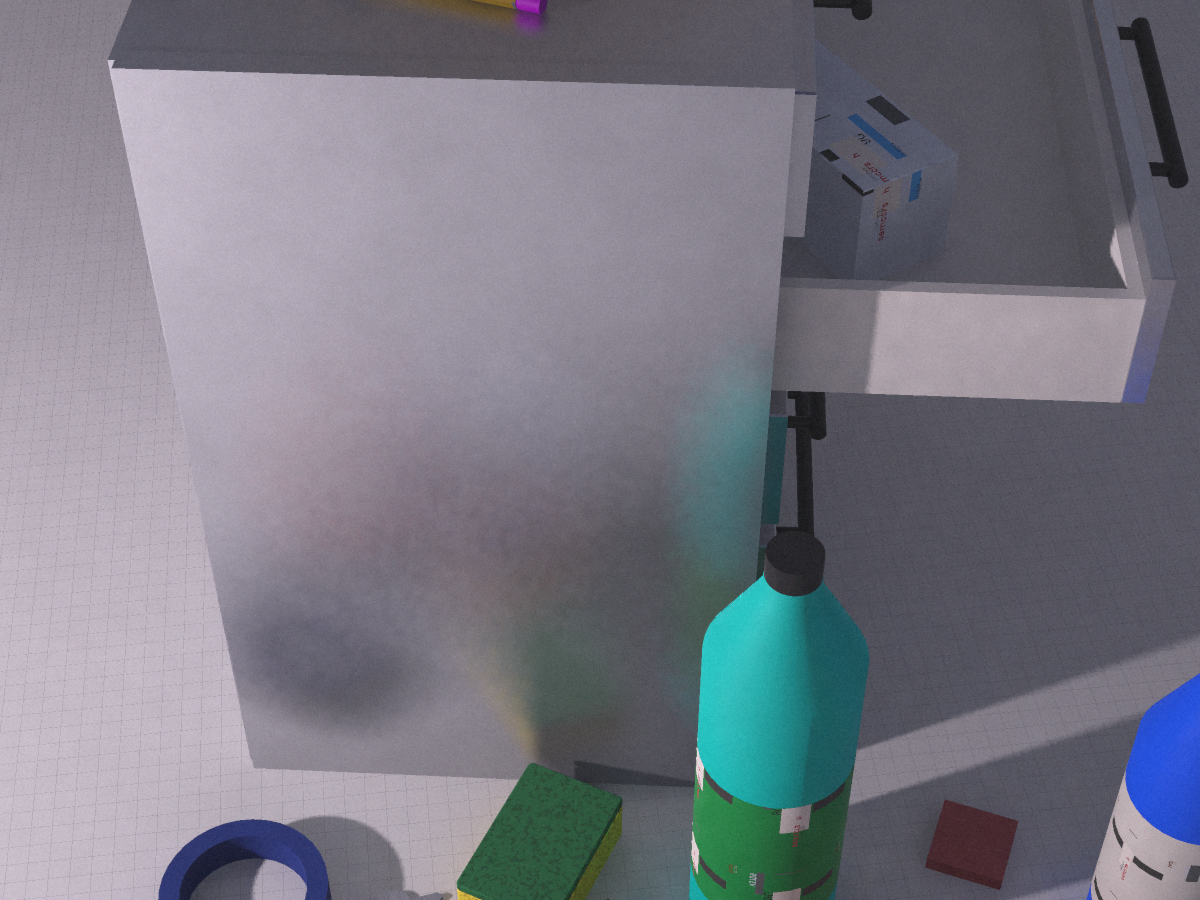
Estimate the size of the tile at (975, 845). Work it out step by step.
True span ≈ 4.6 cm
Endpoints: (934, 833), (1008, 855)
Span in pixels = √((1008 - 934)² + (855 - 833)²) = 77 px
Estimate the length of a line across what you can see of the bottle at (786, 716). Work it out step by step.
True span ≈ 8.5 cm
Endpoints: (699, 712), (860, 721)
Span in pixels = √((860 - 699)² + (721 - 712)²) = 161 px
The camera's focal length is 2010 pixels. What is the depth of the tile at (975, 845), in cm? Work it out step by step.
Distance = focal length × true span / span in pixels = 2010 × 4.6 / 77 = 120.1 cm
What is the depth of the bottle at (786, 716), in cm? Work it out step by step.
Distance = focal length × true span / span in pixels = 2010 × 8.5 / 161 = 106.1 cm
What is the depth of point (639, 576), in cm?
114.3
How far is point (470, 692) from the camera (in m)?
1.225
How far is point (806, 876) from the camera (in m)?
1.136
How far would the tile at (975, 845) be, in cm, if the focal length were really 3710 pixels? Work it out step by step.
Distance = focal length × true span / span in pixels = 3710 × 4.6 / 77 = 221.6 cm
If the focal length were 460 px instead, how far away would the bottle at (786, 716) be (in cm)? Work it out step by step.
Distance = focal length × true span / span in pixels = 460 × 8.5 / 161 = 24.3 cm
